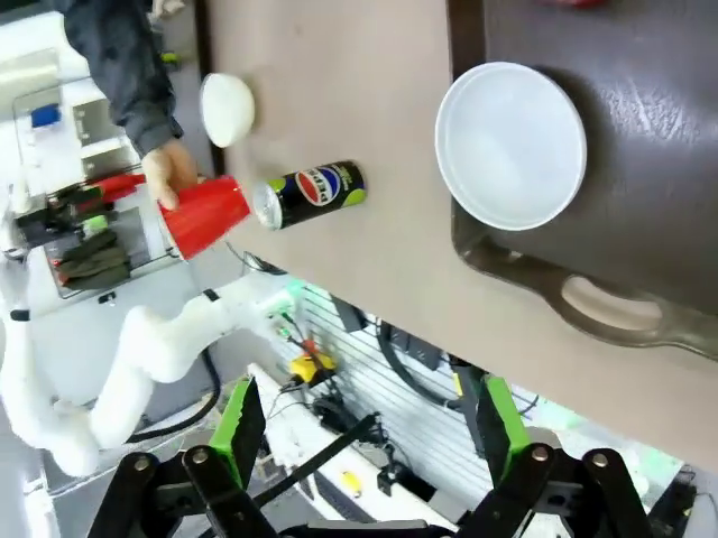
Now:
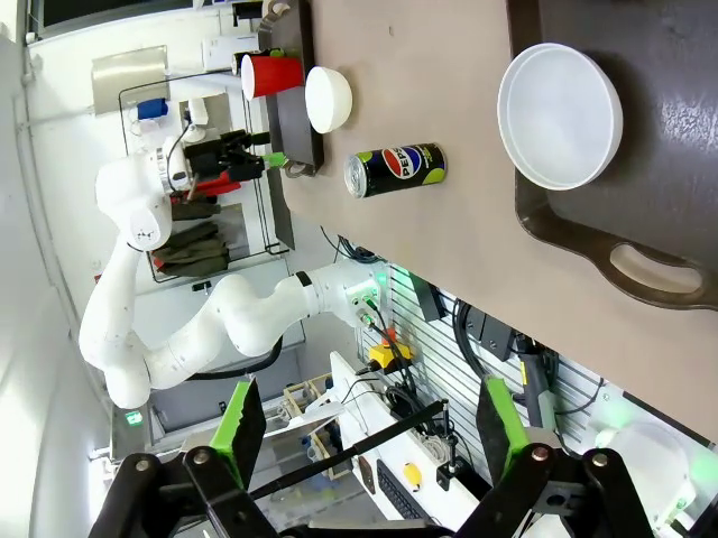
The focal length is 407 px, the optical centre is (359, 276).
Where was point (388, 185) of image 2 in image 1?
[305, 213]
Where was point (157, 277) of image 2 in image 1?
[63, 293]
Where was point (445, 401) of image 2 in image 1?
[378, 413]
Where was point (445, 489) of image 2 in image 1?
[388, 494]
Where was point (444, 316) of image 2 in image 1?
[366, 326]
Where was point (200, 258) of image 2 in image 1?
[103, 268]
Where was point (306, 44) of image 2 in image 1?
[202, 45]
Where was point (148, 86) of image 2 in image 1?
[41, 92]
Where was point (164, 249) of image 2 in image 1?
[67, 262]
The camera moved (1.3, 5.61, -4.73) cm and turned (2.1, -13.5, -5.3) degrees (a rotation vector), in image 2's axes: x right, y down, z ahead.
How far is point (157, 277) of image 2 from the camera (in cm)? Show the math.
In image 1: (63, 293)
Lens distortion: too large to triangulate
Depth by eye ≈ 366.3 cm
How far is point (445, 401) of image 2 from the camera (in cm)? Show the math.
In image 1: (378, 413)
Lens distortion: small
With the camera's turn undone = (378, 413) rotated by (-2.1, 13.5, 5.3) degrees = (463, 441)
Shift in y = 441 − 401 = 40 px
Pixels from centre = 441 − 276 = 165 px
Depth = (focal length × move down − pixels from centre × move ahead) ÷ shift = (407 × 5.61 − 165 × (-4.73)) ÷ 40 = (2283.27 − (-780.45)) ÷ 40 = 3063.72 ÷ 40 = 76.6 cm
